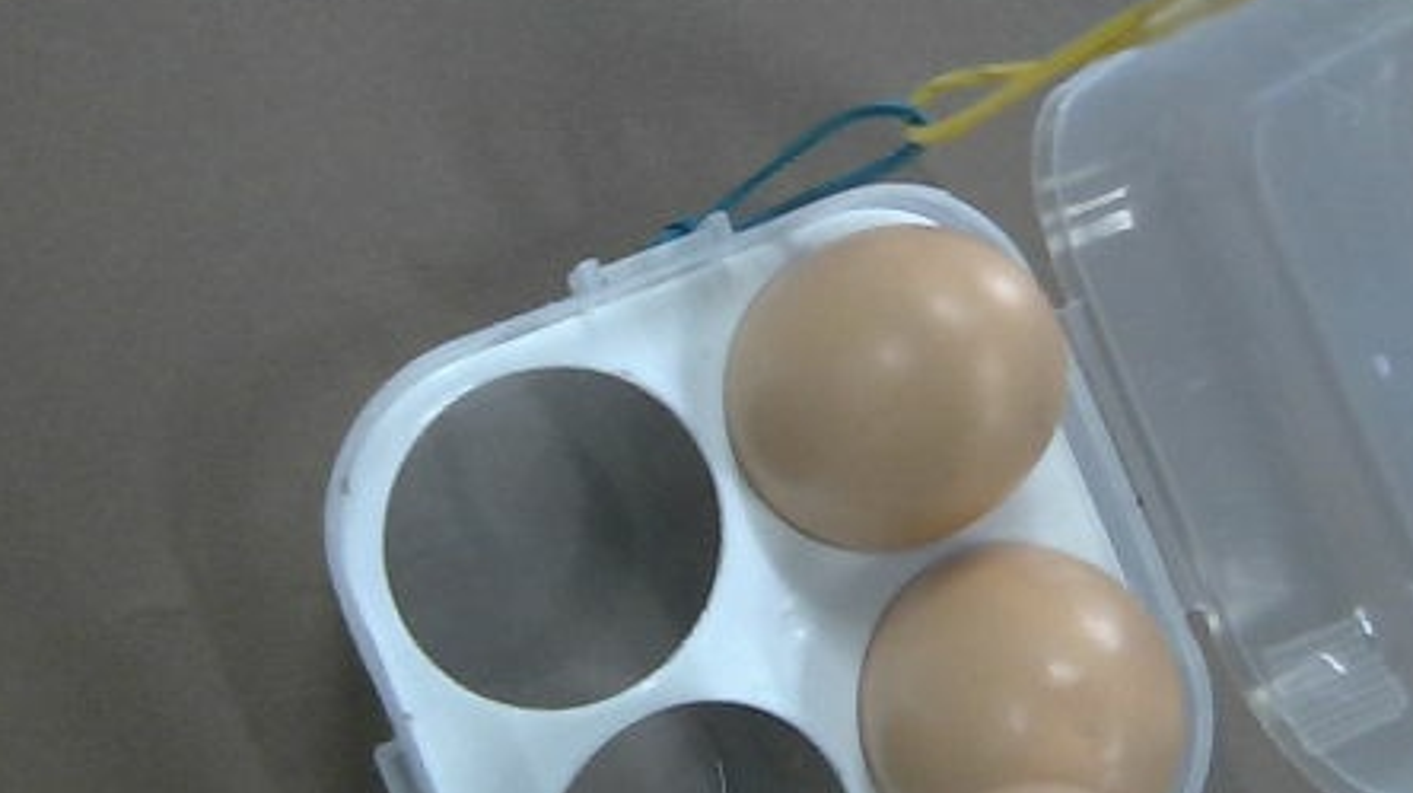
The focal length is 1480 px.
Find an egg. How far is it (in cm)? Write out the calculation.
Location: (895, 371)
Endpoints: (727, 388), (1064, 388)
Size in pixels = 1064 - 727 = 337 px
True size: about 4.7 cm
Distance from the camera = focal length * true size / size in pixels = 1480 * 4.7 / 337 = 20.6 cm
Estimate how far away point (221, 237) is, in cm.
20.8
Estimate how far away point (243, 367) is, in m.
0.206
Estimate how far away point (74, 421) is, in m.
0.196
